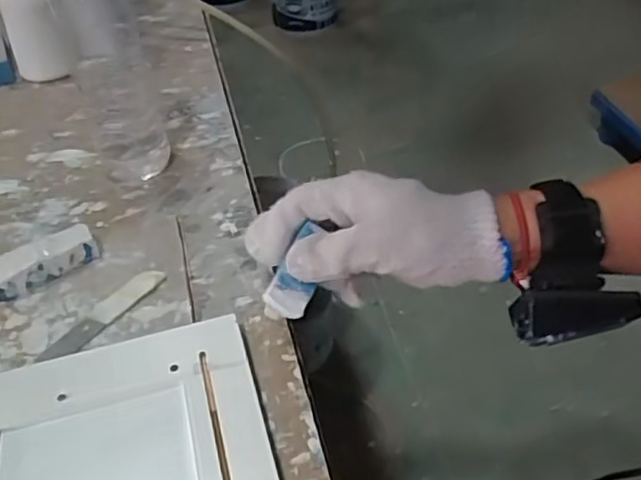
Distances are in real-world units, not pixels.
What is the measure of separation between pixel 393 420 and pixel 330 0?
176.6 cm

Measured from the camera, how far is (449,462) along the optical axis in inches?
46.25

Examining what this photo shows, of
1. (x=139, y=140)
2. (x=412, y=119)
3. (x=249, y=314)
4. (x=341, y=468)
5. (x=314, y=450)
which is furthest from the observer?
(x=412, y=119)

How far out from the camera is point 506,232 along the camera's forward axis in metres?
0.369

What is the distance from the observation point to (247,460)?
333mm

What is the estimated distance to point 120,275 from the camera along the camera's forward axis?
43.9cm

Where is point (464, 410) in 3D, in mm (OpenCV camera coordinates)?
(272, 321, 1242)

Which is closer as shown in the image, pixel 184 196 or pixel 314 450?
pixel 314 450

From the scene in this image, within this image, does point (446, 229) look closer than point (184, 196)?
Yes

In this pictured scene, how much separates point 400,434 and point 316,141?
40.26 inches

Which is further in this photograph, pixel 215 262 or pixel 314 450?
pixel 215 262

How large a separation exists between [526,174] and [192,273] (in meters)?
1.978

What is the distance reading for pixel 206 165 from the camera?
1.778ft

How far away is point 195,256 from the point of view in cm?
45.8

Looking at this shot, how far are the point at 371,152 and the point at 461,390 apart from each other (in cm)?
93.3

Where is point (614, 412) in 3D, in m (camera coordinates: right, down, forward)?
(0.547, 0.320, 1.225)

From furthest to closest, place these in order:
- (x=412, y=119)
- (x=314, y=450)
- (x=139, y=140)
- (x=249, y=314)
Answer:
(x=412, y=119) → (x=139, y=140) → (x=249, y=314) → (x=314, y=450)

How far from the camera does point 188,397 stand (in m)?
0.357

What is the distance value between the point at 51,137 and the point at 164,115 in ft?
0.349

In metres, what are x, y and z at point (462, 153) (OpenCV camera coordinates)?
(0.476, -0.293, 2.142)

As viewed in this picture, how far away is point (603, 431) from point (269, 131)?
125.6 cm

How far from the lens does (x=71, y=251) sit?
1.437 feet

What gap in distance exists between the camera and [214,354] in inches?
14.69
